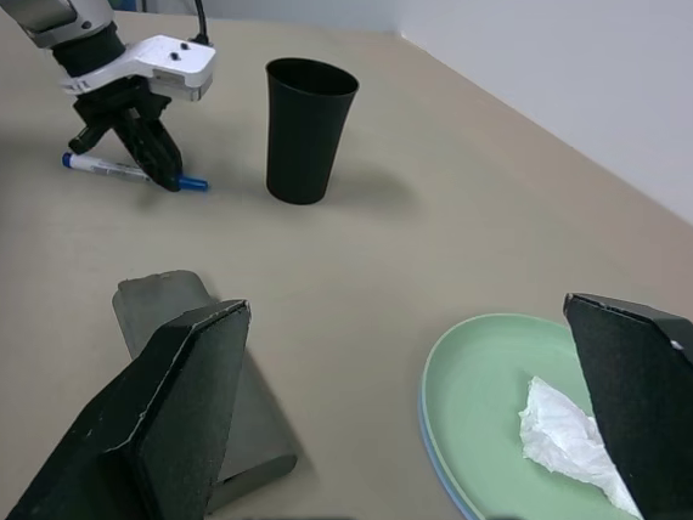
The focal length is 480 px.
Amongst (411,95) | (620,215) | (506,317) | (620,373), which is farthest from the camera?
(411,95)

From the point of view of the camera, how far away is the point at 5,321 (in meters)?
0.303

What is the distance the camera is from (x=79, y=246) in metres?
0.362

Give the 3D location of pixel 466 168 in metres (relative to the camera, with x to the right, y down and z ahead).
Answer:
(0.145, -0.111, 0.576)

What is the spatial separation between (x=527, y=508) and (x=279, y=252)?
252mm

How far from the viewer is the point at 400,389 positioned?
1.034 ft

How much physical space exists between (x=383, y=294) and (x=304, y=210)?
0.388ft

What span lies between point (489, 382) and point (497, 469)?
0.061 metres

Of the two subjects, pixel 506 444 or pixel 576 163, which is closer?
pixel 506 444

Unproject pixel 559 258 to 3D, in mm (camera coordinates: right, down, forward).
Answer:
(212, -2, 470)

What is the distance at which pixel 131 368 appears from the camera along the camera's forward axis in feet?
0.231

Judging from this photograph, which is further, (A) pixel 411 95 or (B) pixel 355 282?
(A) pixel 411 95

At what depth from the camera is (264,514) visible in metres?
0.239

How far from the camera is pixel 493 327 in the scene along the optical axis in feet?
1.170

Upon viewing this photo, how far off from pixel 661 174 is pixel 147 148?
0.624m

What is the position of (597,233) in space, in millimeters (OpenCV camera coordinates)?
(278, -29, 521)

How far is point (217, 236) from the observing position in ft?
1.299

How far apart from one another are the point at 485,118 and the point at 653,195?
0.254 meters

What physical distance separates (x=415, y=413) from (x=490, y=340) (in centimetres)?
8.5

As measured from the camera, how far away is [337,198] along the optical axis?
47.0cm

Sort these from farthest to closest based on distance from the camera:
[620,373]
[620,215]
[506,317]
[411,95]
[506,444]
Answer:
[411,95], [620,215], [506,317], [506,444], [620,373]

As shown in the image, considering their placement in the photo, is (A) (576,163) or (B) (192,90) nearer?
(B) (192,90)

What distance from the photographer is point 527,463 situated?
279 mm
